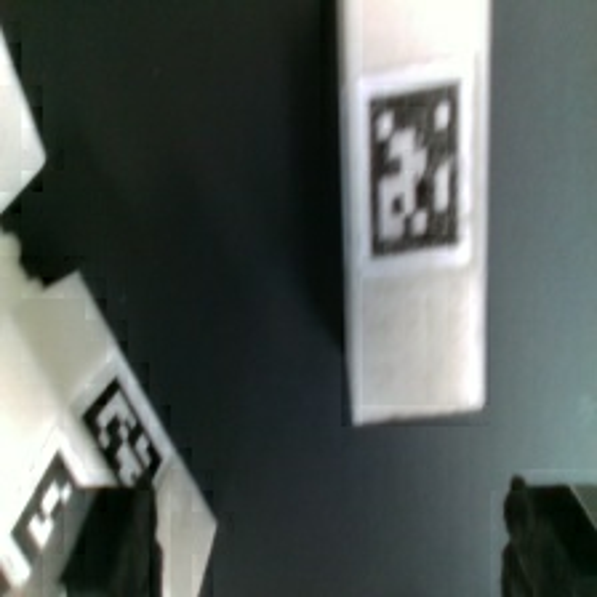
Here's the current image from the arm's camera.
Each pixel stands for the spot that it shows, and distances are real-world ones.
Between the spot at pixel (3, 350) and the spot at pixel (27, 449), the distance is 1.5 cm.
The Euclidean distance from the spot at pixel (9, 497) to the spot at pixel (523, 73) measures 15.0 cm.
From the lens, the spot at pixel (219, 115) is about 12.2 cm away.
